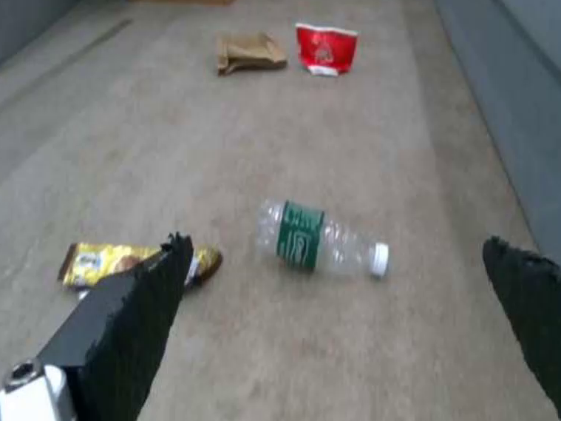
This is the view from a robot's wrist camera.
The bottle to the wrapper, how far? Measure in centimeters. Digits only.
29.4
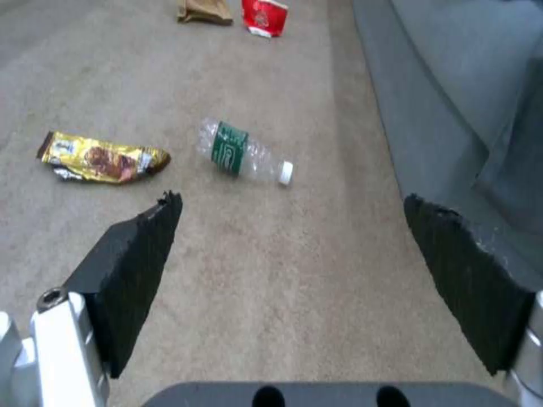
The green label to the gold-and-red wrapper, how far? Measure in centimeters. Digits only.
24.5
